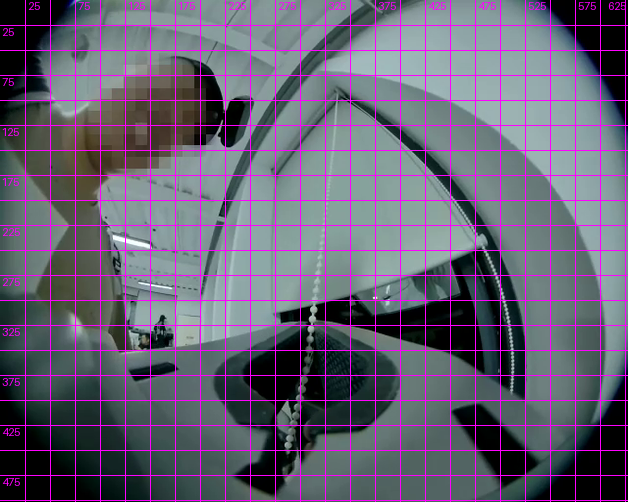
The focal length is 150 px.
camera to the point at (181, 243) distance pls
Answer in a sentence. The z-distance from the camera to the point at (181, 243) is 229.4 cm.
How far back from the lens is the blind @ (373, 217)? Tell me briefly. The blind @ (373, 217) is at a depth of 42.3 cm.
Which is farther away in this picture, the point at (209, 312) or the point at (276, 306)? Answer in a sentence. Measured from the camera, the farther of the point at (209, 312) and the point at (276, 306) is the point at (209, 312).
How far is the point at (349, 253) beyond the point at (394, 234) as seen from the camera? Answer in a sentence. The additional distance from the camera to the point at (349, 253), beyond the point at (394, 234), is 10.2 cm.
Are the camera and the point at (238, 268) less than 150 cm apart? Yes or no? yes
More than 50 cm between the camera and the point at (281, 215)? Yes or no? yes
